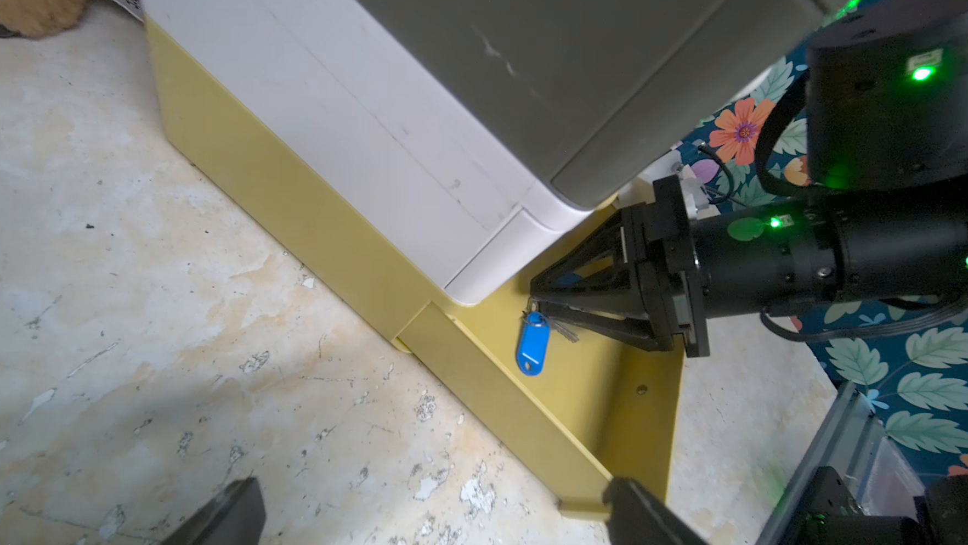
How far left or right, up or down, and forward or back must the fingertips move to reach the brown plush toy seen at (9, 6)? Measure in centimeters. Left by 21.8 centimeters / up by 12.5 centimeters / forward by 16.4 centimeters.
